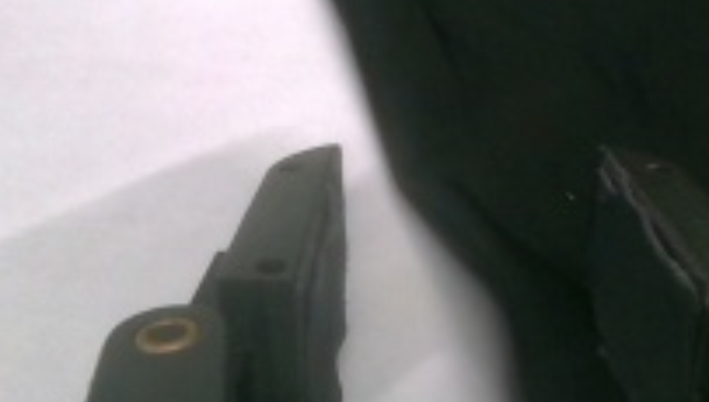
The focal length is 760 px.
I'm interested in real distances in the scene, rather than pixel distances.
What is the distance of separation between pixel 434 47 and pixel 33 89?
0.060 metres

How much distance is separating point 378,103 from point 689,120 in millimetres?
77

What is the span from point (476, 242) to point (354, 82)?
0.028 metres

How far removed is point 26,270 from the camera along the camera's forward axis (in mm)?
97

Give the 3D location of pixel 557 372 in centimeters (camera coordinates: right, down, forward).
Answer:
(2.6, 2.2, 9.7)

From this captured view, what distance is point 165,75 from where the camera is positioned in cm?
9.9

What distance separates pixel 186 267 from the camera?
0.324ft

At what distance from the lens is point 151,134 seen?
0.343 ft

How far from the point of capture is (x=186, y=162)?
98 mm

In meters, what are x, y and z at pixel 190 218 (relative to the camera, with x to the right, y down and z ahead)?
(-0.021, 0.002, 0.097)

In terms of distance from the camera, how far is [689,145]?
0.146 meters

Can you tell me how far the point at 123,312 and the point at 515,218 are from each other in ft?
0.174

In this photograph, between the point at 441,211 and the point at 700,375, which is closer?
the point at 700,375

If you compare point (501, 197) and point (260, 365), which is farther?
point (501, 197)

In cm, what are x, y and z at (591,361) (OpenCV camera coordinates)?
(3.1, 2.1, 9.9)

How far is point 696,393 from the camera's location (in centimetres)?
6.9

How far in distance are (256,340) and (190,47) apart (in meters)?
0.047

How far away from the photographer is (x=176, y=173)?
99mm

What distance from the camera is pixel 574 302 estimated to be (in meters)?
0.100

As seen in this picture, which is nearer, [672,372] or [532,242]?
[672,372]

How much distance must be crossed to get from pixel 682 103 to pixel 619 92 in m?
0.019
